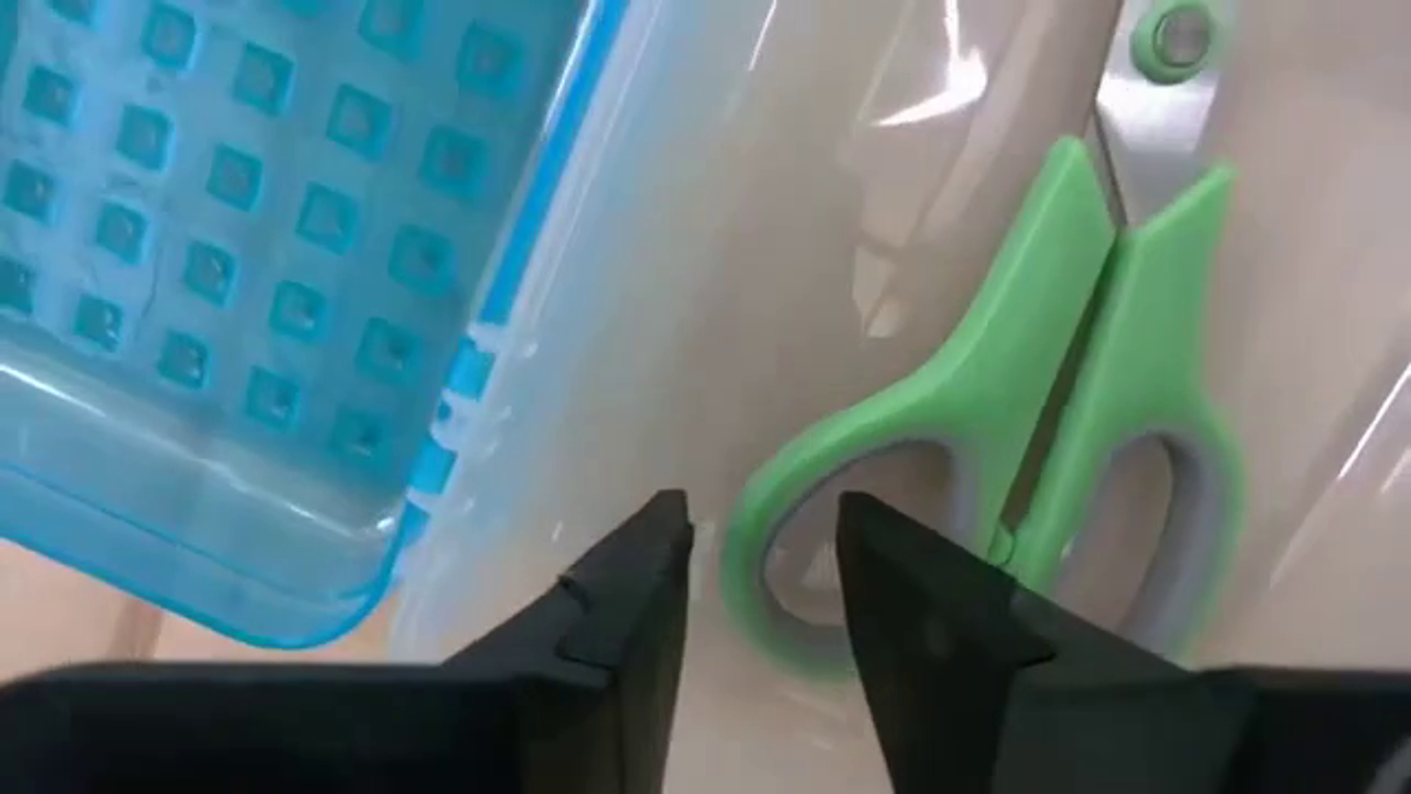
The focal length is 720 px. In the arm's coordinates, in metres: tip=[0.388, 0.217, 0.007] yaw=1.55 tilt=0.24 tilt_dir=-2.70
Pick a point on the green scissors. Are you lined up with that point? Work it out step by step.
Green scissors: at (1094, 451)
Where the gripper would land: (776, 527)
Gap right in the image ≈ 0.047 m
Gap up in the image ≈ 0.012 m
Image right, in the arm's axes = (cos(yaw), sin(yaw)) = (cos(1.55), sin(1.55)) = (0.021, 1.000)
Image up, in the arm's axes = (-sin(yaw), cos(yaw)) = (-1.000, 0.021)
Move = gap right × image right + gap up × image up = 0.047 × (0.021, 1.000) + 0.012 × (-1.000, 0.021) = (-0.011, 0.047) m
New position = tip + move = (0.388, 0.217) + (-0.011, 0.047) = (0.377, 0.264) m
Distance to move = √((-0.011)² + 0.047²) = 0.048 m
Lined up (within 0.02 m)? 0.048 ≥ 0.02, so no
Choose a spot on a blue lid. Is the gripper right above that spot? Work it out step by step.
Blue lid: at (243, 263)
Where the gripper would land: (776, 527)
Gap right in the image ≈ -0.092 m
Gap up in the image ≈ 0.041 m
Image right, in the arm's axes = (cos(yaw), sin(yaw)) = (cos(1.55), sin(1.55)) = (0.021, 1.000)
Image up, in the arm's axes = (-sin(yaw), cos(yaw)) = (-1.000, 0.021)
Move = gap right × image right + gap up × image up = -0.092 × (0.021, 1.000) + 0.041 × (-1.000, 0.021) = (-0.043, -0.091) m
New position = tip + move = (0.388, 0.217) + (-0.043, -0.091) = (0.345, 0.126) m
Distance to move = √((-0.043)² + (-0.091)²) = 0.101 m
Lined up (within 0.02 m)? 0.101 ≥ 0.02, so no
